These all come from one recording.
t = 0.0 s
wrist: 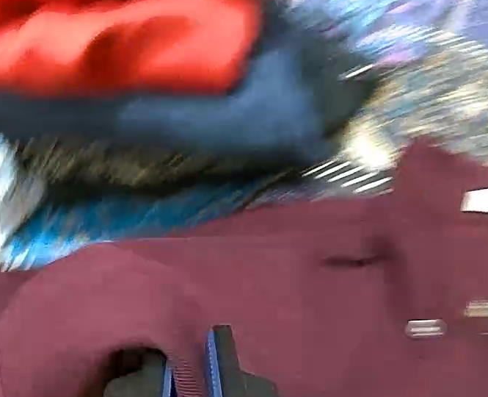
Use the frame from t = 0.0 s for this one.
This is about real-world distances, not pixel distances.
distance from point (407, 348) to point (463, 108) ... 21.6 cm
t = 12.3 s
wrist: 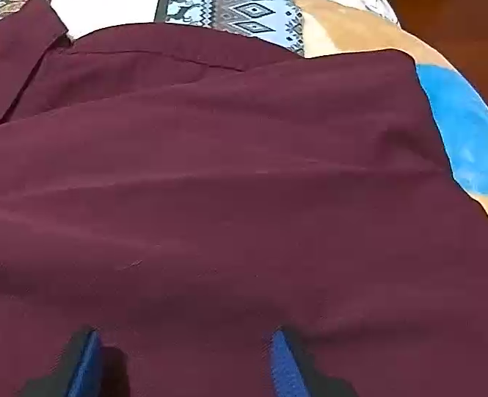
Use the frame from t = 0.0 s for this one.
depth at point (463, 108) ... 32.3 cm
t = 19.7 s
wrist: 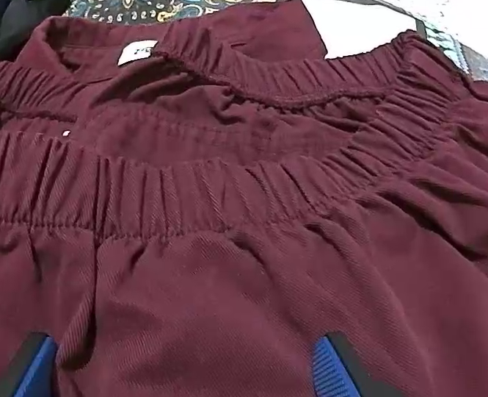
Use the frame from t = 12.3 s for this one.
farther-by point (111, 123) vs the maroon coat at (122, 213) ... 3.6 cm
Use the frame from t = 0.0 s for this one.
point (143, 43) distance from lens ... 24.1 cm
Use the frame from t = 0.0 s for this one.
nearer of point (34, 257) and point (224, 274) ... point (224, 274)
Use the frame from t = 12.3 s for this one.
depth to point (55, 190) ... 15.6 cm
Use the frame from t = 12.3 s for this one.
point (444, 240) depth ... 14.7 cm
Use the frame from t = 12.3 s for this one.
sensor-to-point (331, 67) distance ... 20.4 cm
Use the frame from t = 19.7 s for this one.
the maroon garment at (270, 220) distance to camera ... 16.6 cm
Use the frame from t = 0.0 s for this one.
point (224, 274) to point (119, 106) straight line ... 12.5 cm
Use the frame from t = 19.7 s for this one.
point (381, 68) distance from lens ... 21.1 cm
